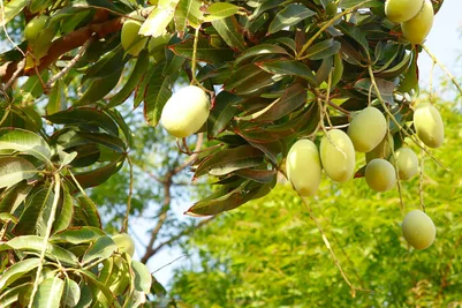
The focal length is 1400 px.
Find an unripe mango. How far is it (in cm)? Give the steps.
Pixel: (304, 167)
Endpoints: (302, 140), (307, 196)
Size in the image = sqrt((307 - 302)^2 + (196 - 140)^2) = 56 px
Real size ≈ 8.7 cm
Distance = focal length * real size / size in the image = 1400 * 8.7 / 56 = 217.5 cm
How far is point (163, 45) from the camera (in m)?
2.431
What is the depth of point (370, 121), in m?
2.173
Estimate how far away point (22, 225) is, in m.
2.253
